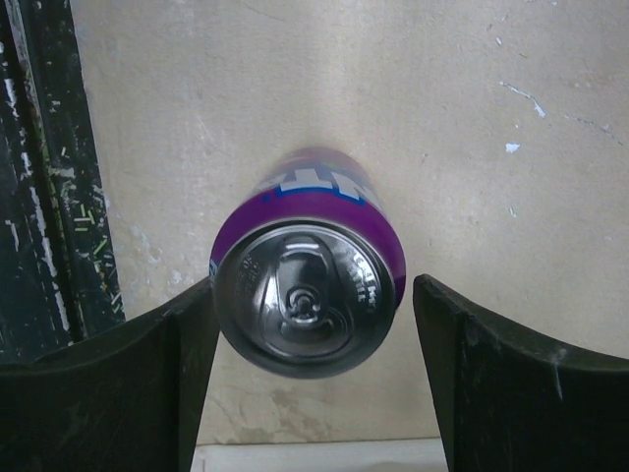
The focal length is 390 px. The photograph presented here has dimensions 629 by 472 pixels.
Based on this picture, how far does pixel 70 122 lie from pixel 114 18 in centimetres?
7.1

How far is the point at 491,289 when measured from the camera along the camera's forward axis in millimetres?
236

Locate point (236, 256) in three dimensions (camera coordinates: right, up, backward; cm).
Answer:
(-2.5, -0.4, -11.3)

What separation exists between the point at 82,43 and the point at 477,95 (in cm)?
20.7

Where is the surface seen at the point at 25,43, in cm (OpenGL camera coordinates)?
(-16.2, 10.8, -20.9)

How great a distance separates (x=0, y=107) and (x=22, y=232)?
73 millimetres

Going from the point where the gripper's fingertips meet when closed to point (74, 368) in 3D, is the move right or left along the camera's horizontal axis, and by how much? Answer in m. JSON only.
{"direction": "left", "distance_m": 0.041}

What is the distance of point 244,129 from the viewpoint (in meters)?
0.210

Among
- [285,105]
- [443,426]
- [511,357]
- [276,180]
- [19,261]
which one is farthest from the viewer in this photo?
[19,261]

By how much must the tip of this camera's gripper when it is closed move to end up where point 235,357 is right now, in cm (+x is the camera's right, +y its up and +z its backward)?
(-5.7, -6.3, -11.3)

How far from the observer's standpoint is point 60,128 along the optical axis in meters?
0.229

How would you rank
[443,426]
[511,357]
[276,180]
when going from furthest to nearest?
[276,180], [443,426], [511,357]

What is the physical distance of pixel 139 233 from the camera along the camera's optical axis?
9.21 inches

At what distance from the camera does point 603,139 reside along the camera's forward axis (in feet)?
0.665

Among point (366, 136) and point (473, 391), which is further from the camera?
point (366, 136)

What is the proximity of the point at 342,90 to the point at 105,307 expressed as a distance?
0.710 feet

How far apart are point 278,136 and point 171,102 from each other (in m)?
0.060

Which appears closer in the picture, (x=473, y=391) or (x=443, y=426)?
(x=473, y=391)

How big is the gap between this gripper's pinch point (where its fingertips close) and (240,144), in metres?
0.103

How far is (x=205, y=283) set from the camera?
0.135 m

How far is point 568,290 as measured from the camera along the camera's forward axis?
234 mm

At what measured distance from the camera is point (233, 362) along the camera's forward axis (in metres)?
0.264

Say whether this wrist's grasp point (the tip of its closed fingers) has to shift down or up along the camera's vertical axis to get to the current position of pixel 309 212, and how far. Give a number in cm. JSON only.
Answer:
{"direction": "up", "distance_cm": 2.4}

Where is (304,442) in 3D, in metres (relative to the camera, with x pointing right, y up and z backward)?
(-0.013, -0.150, -0.287)

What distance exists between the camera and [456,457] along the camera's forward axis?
0.105 meters

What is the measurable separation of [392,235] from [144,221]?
0.549 ft
